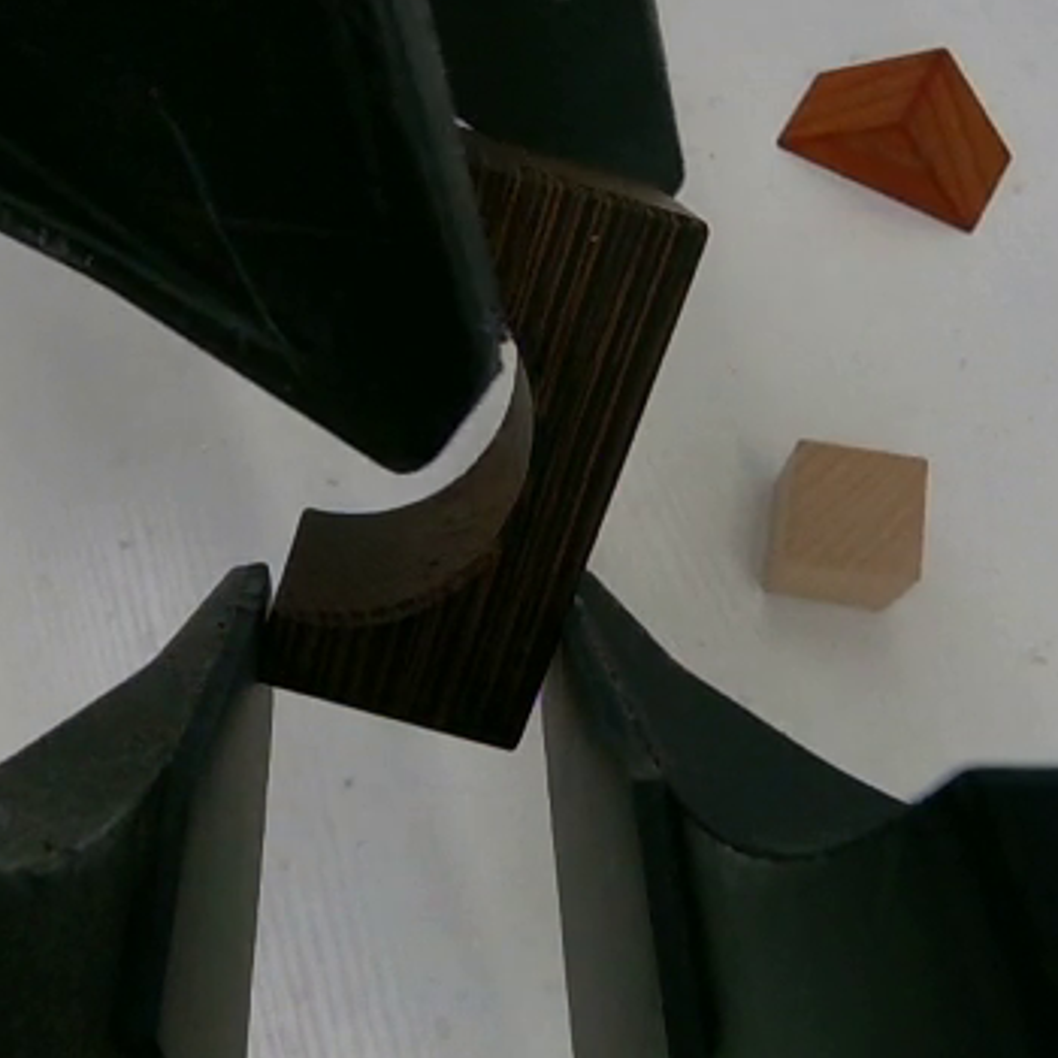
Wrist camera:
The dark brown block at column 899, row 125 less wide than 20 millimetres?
no
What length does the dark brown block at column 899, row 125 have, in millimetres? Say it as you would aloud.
fifty-five millimetres
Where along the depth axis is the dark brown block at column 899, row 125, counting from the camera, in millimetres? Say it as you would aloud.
three hundred twelve millimetres
